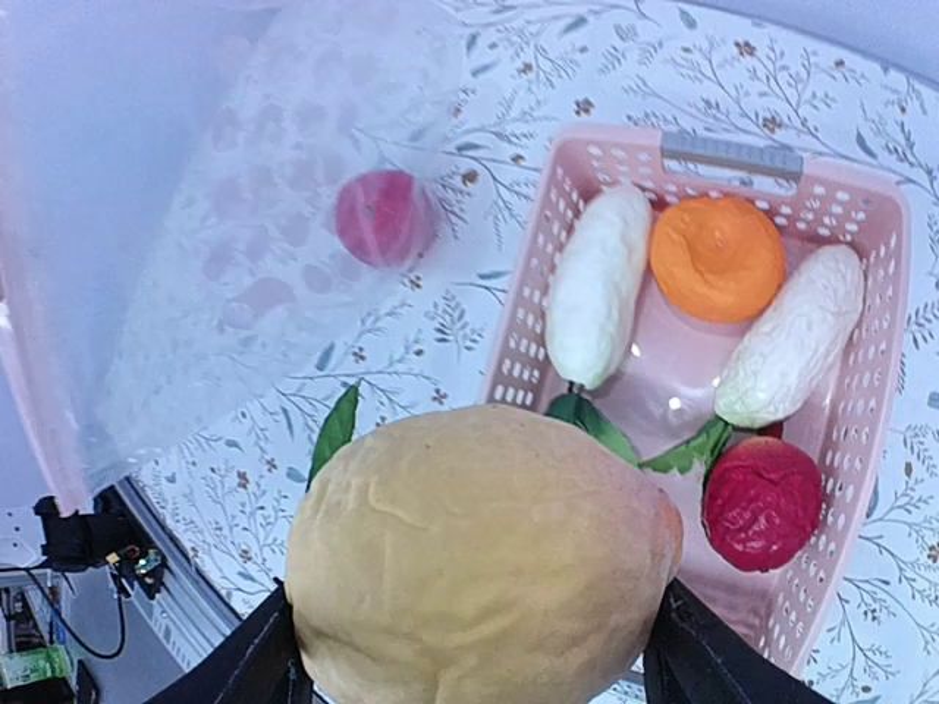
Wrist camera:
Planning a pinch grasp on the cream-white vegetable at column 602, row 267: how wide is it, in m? Best guess: 0.051 m.
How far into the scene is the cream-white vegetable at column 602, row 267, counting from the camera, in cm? Around 27.4 cm.
